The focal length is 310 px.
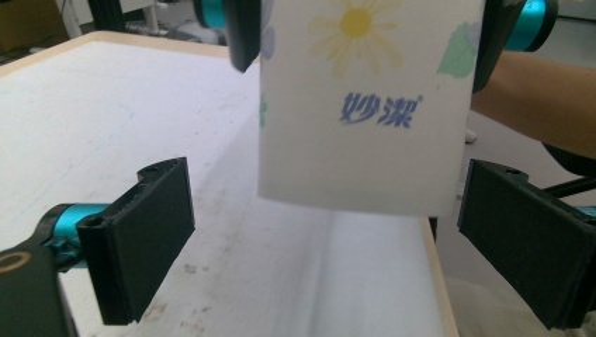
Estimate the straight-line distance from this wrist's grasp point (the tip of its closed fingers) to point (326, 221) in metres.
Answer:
0.14

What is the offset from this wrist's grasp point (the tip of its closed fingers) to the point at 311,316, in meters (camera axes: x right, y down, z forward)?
(-0.002, 0.082, 0.069)

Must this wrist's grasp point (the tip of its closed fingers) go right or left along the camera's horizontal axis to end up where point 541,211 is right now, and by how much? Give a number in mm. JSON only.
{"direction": "right", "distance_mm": 46}

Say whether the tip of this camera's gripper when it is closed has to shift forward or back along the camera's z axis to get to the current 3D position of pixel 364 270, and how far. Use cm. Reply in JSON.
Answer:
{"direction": "forward", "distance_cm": 9.9}

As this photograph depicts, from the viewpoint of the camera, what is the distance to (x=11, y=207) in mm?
225

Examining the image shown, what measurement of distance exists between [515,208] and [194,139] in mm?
291

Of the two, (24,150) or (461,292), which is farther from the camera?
(461,292)

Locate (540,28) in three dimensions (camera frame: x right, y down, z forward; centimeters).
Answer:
(7.3, -4.2, 9.1)

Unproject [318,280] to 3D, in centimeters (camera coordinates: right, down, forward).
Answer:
(1.3, 7.4, 20.3)

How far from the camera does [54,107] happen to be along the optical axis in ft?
1.11

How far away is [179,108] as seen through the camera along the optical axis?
362mm

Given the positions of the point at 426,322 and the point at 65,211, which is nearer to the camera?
the point at 65,211

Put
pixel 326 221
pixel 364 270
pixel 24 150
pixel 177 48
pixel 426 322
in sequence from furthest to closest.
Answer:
pixel 177 48 → pixel 24 150 → pixel 326 221 → pixel 364 270 → pixel 426 322

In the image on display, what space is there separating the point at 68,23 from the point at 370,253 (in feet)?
7.29

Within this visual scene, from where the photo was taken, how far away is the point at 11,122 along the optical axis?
0.31 meters

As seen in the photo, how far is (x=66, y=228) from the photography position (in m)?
0.07

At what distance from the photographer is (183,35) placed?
5.911ft

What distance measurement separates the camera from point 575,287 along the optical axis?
6.1 centimetres

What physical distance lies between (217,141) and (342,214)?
5.99 inches

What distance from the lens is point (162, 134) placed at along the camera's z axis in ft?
1.04

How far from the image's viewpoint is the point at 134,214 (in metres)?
0.07

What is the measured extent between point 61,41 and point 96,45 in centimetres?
216.5

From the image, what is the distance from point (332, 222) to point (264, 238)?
56 millimetres

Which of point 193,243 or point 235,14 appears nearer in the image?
point 235,14

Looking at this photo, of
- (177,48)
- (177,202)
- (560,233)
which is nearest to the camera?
(560,233)

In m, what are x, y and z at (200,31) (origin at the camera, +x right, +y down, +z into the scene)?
(-0.604, -0.844, 1.873)
